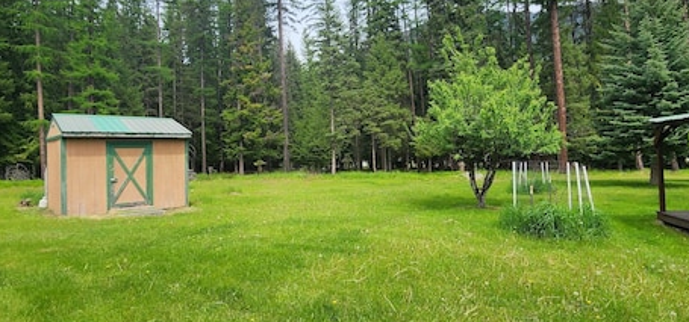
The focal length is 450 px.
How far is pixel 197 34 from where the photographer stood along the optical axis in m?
32.0

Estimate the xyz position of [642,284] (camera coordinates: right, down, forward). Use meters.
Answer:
(2.86, 1.19, 4.40)

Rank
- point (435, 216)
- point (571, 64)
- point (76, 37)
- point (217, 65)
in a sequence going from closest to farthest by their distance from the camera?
point (435, 216), point (76, 37), point (571, 64), point (217, 65)

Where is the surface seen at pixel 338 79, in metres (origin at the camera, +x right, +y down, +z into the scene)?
(-0.40, -5.11, 27.59)

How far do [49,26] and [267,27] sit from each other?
14570 mm

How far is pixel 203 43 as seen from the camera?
3269cm

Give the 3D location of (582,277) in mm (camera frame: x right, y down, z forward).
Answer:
(2442, 1193, 4705)

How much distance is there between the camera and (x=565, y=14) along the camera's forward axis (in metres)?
29.7

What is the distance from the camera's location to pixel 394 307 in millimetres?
3867

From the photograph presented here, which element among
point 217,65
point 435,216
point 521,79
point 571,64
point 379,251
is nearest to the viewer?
point 379,251

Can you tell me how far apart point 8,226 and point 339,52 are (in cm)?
2198

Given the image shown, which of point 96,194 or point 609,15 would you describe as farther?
point 609,15

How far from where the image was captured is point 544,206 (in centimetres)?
724

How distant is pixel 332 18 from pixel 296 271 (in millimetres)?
26590

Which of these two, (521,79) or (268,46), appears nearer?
(521,79)

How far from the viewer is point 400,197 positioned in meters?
13.1

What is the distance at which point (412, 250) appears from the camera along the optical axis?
19.5 ft

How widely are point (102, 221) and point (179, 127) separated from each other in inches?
142

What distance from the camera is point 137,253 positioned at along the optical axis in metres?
6.10

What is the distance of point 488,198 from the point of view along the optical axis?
1223 cm

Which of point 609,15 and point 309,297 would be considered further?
point 609,15

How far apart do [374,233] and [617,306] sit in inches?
149

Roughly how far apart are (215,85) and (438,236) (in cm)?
3039
